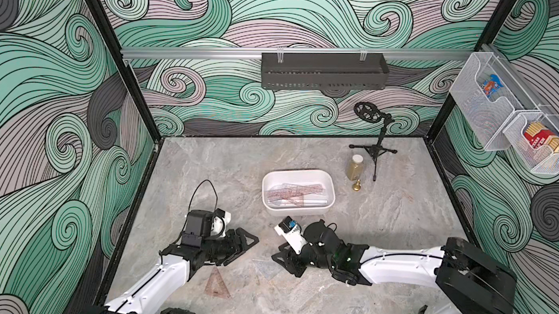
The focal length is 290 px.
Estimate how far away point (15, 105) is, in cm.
60.9
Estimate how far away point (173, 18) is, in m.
0.899
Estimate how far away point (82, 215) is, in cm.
82.0
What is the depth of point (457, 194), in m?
1.102
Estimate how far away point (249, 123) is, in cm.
121.5
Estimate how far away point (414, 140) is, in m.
1.231
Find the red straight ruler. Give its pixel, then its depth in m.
(286, 190), 1.046 m
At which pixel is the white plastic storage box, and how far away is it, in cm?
(293, 192), 103.9 cm
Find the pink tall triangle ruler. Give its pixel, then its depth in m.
(297, 200), 1.026 m
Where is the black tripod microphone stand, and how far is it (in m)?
(370, 112), 0.985 m
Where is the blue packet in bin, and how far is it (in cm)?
(494, 83), 84.9 cm
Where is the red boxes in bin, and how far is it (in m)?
(539, 137), 0.671 m
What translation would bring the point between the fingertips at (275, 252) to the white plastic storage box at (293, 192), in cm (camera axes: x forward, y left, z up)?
21.4, -6.2, 14.7
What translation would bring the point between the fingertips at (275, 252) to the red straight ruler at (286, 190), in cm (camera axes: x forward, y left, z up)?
22.1, -3.7, 15.2
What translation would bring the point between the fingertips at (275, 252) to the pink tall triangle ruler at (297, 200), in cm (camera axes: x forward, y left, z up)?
20.1, -7.5, 11.9
